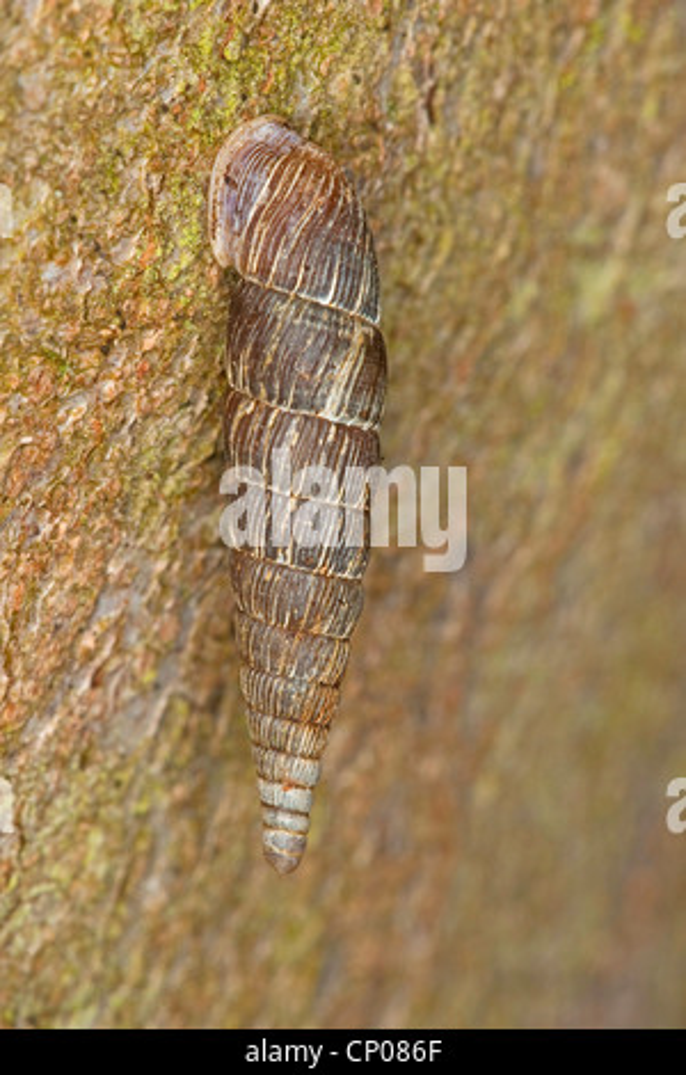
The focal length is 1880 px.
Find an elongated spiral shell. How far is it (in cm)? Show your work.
Position in the image: (314, 419)
Edges: (273, 117), (293, 865)
Size in the image = √((293 - 273)² + (865 - 117)²) = 748 px
True size ≈ 1.6 cm
Depth = focal length · true size / size in the image = 1880 · 1.6 / 748 = 4.0 cm
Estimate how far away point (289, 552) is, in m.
0.040
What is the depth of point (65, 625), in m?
0.043
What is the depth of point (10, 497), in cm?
4.1
